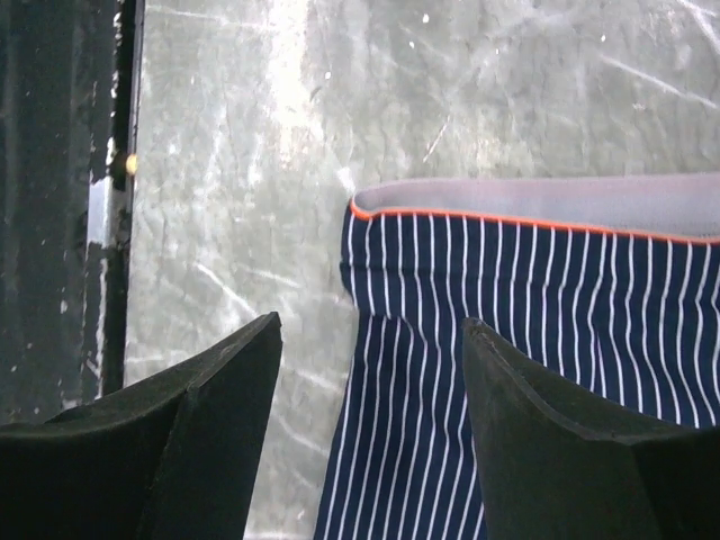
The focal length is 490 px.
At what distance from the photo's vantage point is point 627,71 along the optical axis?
0.18 m

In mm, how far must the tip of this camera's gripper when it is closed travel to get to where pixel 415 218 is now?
57

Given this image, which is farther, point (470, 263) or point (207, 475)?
point (470, 263)

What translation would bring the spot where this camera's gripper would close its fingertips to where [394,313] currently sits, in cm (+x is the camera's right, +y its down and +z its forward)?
(1.2, 0.0, 5.0)

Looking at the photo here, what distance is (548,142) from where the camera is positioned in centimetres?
18.8

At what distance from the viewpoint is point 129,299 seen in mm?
225

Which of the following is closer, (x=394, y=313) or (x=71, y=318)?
(x=394, y=313)

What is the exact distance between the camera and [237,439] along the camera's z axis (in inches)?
4.28

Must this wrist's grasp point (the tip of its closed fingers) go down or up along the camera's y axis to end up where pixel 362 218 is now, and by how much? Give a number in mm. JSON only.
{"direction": "up", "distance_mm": 37}

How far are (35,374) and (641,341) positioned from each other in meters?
0.27

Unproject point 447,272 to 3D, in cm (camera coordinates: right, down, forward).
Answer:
(3.5, 0.1, 19.5)

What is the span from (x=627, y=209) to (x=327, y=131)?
0.12 metres

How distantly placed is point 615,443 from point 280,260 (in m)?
0.18

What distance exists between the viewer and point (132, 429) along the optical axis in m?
0.07

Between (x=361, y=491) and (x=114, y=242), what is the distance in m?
0.15

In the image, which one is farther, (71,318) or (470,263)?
(71,318)

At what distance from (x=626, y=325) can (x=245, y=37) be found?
193mm

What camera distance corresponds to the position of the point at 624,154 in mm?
184

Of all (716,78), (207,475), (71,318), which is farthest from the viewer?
(71,318)

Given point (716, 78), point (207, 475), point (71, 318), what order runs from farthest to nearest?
point (71, 318)
point (716, 78)
point (207, 475)

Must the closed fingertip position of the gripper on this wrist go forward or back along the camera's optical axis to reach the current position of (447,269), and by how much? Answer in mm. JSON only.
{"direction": "forward", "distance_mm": 46}

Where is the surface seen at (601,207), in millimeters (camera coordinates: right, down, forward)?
(96, -25, 188)

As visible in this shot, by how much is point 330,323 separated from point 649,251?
0.435 feet

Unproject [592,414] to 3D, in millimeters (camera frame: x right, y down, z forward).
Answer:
(36, 22, 73)

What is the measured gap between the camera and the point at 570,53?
0.18m

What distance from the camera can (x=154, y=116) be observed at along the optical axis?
0.21 m

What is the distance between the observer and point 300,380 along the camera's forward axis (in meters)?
0.22
